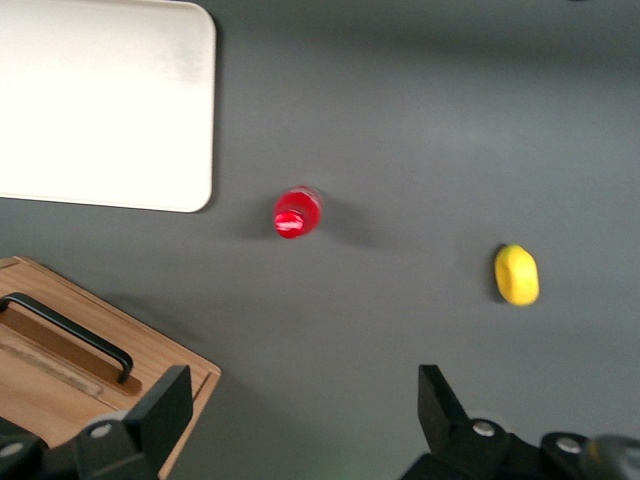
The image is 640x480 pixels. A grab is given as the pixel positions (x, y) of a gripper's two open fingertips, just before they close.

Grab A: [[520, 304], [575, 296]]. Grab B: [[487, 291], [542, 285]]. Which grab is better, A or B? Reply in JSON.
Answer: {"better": "B", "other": "finger_hits_object"}

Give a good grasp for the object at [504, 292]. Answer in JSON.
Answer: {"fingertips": [[492, 256], [540, 287]]}

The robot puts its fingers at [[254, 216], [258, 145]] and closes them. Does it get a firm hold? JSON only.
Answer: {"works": false, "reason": "misses"}

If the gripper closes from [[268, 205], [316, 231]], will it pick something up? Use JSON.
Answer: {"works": true}

